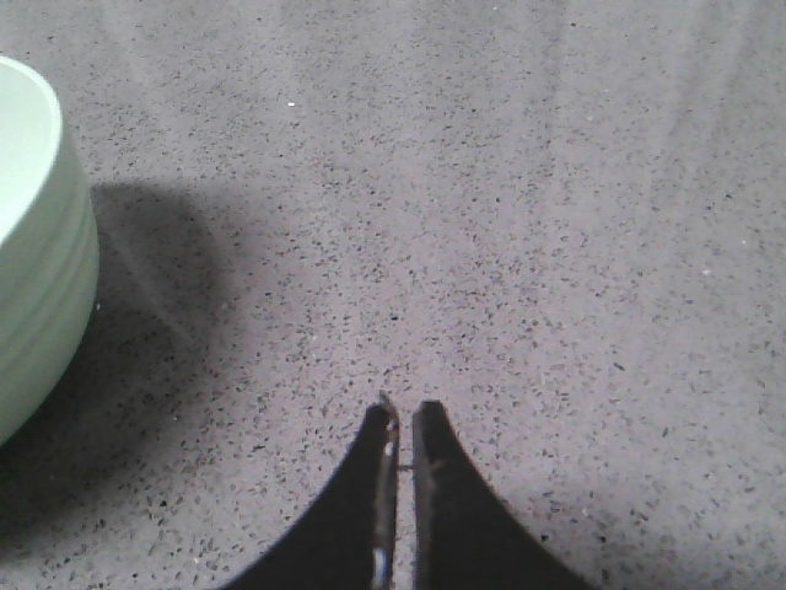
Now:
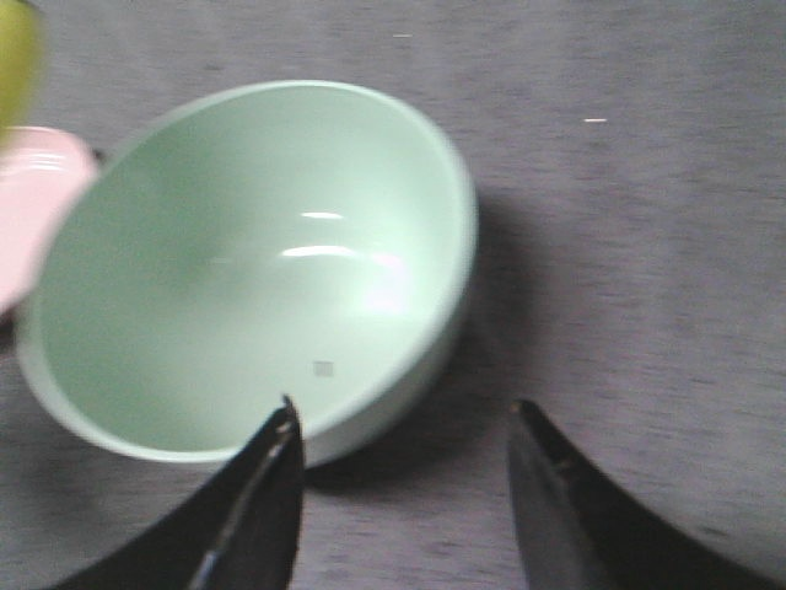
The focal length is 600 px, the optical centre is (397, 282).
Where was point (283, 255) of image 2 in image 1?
out of view
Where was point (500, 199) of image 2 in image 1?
[196, 187]
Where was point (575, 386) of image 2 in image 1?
[267, 355]
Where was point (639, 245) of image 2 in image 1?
[334, 206]
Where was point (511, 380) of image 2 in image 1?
[196, 365]
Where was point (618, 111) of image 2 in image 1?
[314, 94]
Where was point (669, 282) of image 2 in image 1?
[364, 234]
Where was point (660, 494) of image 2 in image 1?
hidden
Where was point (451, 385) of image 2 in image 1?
[123, 387]
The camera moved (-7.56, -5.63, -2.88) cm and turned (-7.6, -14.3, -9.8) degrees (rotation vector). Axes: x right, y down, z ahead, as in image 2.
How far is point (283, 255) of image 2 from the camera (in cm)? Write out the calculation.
Match in image 1: out of view, so can't triangulate
Depth by eye ~ 34.4 cm
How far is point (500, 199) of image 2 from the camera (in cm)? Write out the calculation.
Match in image 1: (196, 187)
Lens distortion: small
Without the rotation = (196, 187) rotated by (7.6, 14.3, 9.8) degrees = (374, 90)
Shift in x = 374 - 500 = -126 px
Pixels from centre = 374 - 397 = -23 px
Depth = (focal length * move right - pixels from centre * move ahead) / shift = (600 * (-7.56) - (-23) * (-2.88)) / (-126) = (-4536 - 66.24) / (-126) = -4602.24 / (-126) = 36.5 cm
